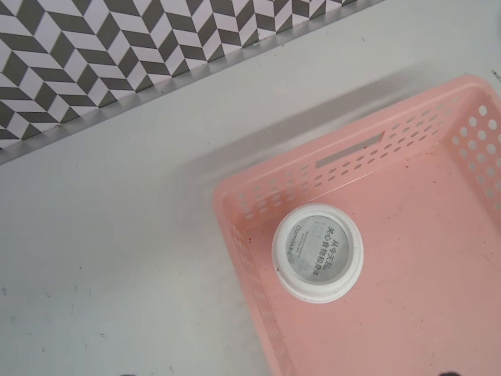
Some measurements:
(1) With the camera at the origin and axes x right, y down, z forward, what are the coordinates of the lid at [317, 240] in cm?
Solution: (3.8, 2.6, 24.3)
